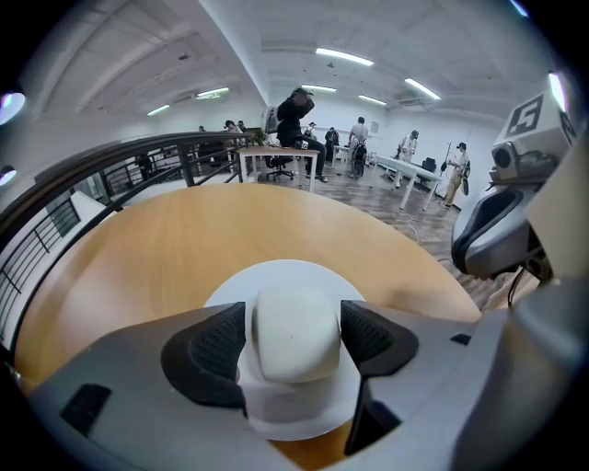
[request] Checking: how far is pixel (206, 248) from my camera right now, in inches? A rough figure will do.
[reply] About 7 in
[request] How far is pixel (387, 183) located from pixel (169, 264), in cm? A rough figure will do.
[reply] About 486 cm
